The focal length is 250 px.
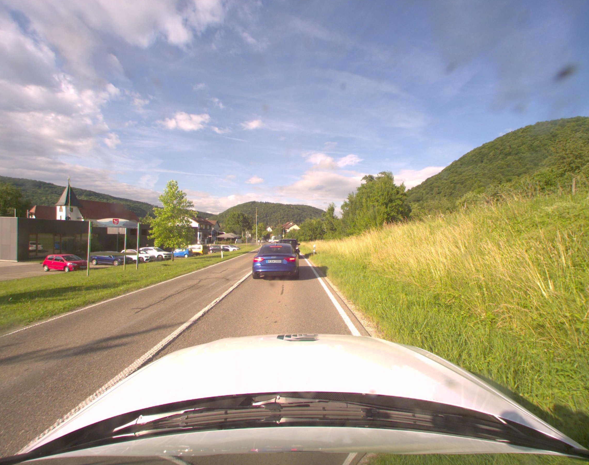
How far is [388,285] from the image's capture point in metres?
7.30

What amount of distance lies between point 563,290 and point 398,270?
14.8ft

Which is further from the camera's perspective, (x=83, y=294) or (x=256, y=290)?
(x=83, y=294)

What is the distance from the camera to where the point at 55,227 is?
105 ft

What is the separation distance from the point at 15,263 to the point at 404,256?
39404 mm

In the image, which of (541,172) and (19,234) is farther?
(541,172)

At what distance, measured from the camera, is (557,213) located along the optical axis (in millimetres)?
6876

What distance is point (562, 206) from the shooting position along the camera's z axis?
710 cm

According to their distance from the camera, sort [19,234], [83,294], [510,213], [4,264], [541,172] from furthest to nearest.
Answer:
[541,172] > [19,234] > [4,264] > [83,294] > [510,213]

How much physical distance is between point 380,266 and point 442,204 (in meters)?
56.1

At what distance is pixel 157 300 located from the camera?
6381mm

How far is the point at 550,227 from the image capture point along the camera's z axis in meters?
6.28

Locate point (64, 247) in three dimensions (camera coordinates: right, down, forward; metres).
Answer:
(-30.84, 1.94, 33.60)

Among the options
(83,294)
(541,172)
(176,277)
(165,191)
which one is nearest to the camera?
(83,294)

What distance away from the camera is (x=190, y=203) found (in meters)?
25.6

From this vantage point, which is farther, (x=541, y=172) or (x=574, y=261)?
(x=541, y=172)

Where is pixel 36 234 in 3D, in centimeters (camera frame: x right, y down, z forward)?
(-3102, 31, 3020)

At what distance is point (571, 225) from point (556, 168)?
4724 centimetres

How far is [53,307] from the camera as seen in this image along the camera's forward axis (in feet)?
20.1

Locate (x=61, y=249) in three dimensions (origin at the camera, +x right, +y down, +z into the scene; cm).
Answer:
(-3064, 219, 3298)

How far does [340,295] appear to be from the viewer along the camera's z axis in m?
6.92

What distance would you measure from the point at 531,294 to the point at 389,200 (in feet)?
93.0

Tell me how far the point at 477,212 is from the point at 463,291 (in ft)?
23.8
